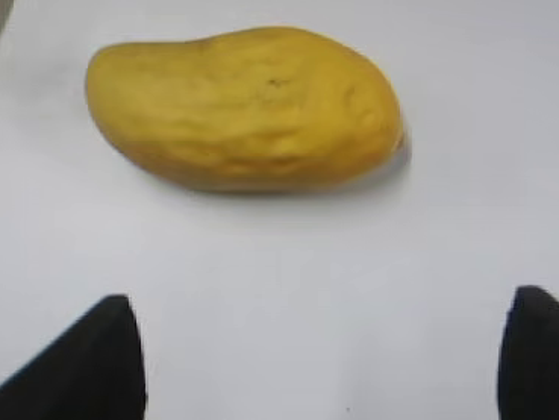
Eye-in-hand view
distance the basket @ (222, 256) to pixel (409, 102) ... Not found.
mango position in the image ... (247, 106)
